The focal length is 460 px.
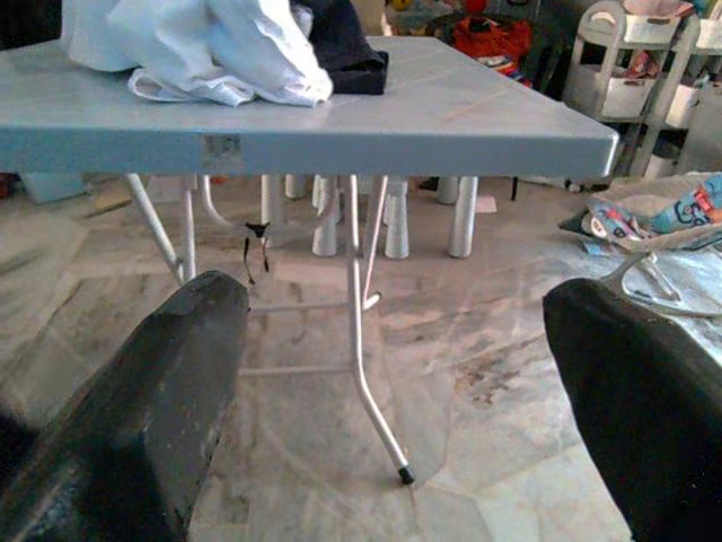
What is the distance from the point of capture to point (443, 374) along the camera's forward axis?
1093 millimetres

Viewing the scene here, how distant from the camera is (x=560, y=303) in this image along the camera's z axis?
0.093 m

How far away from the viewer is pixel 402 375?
1.089 m

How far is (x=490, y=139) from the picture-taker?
1.355 ft

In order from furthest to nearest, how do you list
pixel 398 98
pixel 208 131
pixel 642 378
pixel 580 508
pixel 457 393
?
pixel 457 393 → pixel 580 508 → pixel 398 98 → pixel 208 131 → pixel 642 378

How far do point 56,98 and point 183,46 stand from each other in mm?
135

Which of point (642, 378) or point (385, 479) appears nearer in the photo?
point (642, 378)

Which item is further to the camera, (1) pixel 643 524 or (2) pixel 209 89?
(2) pixel 209 89

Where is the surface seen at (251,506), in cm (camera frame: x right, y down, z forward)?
(-19.9, 44.0, 83.9)

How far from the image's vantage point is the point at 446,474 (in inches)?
34.84

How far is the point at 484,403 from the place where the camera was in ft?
3.351

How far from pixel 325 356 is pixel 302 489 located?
1.114 feet

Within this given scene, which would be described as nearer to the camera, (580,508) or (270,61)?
(270,61)

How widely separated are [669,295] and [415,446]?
0.924 metres

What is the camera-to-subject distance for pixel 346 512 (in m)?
0.832

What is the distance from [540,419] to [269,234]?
0.698 m

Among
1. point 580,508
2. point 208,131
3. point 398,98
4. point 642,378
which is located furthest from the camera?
point 580,508

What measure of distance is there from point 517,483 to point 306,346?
22.50 inches

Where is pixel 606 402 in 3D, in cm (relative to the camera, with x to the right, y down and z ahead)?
(4.3, 2.3, 7.8)

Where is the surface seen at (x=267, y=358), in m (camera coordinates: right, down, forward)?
(-0.225, 0.225, 1.129)

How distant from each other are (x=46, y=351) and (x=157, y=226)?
0.571 meters

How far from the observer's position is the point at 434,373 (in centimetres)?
109.6

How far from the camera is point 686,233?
1.238 metres
